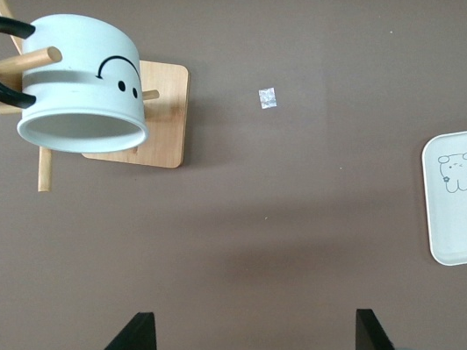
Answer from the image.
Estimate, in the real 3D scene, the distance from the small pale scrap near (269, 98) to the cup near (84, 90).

32.5 centimetres

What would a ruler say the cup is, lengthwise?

12.4 centimetres

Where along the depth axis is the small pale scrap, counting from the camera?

54.1 centimetres

